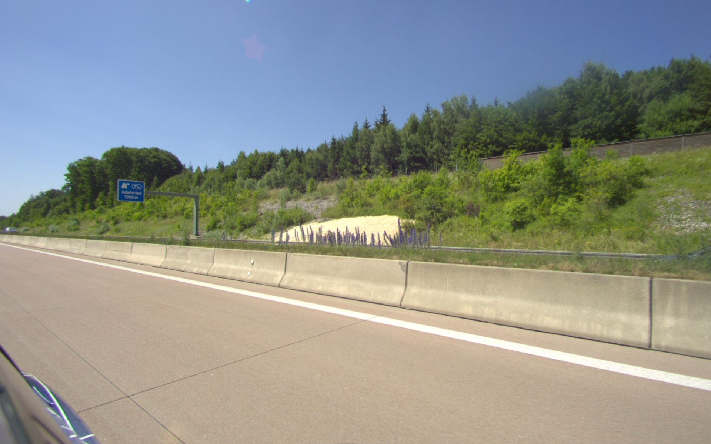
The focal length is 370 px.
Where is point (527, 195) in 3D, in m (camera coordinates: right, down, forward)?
(15.52, -2.17, 32.26)

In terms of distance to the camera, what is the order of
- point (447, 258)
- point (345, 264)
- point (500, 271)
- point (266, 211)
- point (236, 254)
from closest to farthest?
point (500, 271) < point (447, 258) < point (345, 264) < point (236, 254) < point (266, 211)

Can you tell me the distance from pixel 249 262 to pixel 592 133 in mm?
55356

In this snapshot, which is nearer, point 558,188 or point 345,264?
point 345,264

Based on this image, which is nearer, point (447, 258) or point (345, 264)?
point (447, 258)

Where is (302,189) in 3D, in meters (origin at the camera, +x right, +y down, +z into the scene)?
(-8.62, -5.46, 66.96)

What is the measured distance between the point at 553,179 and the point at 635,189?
18.4 feet

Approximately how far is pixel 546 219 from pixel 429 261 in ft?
84.6

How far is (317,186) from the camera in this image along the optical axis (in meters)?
64.3

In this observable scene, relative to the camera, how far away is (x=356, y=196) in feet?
166

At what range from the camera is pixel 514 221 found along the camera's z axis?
29.1m

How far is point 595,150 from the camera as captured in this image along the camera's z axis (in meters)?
40.7

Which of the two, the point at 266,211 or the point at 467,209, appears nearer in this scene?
the point at 467,209

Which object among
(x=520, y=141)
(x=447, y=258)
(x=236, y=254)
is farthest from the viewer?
(x=520, y=141)

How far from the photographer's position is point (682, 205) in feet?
84.5

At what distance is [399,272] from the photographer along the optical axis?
22.4ft

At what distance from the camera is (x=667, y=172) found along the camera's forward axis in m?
31.0

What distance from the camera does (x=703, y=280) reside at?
13.8 ft

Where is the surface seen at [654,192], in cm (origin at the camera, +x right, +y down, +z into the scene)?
(2349, -208, 2852)

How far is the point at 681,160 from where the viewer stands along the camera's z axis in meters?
31.5

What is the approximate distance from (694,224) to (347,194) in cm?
3551

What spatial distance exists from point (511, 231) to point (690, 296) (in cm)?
2644

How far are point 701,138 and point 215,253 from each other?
45.3 metres
